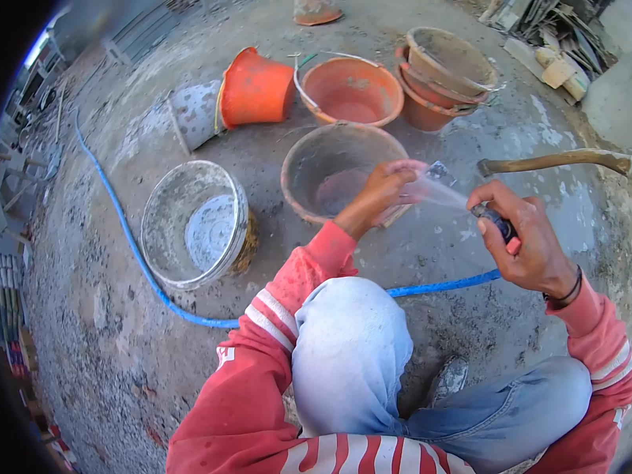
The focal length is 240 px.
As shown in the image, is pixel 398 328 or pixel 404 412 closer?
pixel 398 328

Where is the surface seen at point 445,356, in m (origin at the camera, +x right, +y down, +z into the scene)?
(0.345, 0.335, 0.538)

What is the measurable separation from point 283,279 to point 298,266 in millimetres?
28

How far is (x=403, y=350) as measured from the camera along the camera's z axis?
21.8cm

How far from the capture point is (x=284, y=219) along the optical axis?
0.721 metres

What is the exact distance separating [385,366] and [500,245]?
16.2 centimetres

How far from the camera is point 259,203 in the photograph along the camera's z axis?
74.3 centimetres

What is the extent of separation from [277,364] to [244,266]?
0.426m

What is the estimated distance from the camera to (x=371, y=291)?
23.4 cm

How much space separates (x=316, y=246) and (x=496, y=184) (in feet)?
0.778

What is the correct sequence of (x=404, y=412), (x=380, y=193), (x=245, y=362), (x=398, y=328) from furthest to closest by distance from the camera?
1. (x=404, y=412)
2. (x=380, y=193)
3. (x=245, y=362)
4. (x=398, y=328)

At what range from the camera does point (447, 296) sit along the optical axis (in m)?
0.604

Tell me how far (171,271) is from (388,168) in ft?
1.869

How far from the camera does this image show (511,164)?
501 mm

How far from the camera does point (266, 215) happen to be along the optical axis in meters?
0.730

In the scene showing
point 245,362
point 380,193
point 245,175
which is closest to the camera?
point 245,362

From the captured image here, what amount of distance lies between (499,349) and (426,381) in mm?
271

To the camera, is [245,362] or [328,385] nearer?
[328,385]

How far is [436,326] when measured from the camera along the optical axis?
579 mm

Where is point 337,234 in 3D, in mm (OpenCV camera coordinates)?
(30, -3, 330)

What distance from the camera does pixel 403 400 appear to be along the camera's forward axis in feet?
1.699

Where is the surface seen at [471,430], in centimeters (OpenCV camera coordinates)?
(20.1, 27.2, 20.0)

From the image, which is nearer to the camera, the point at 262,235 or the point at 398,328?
the point at 398,328
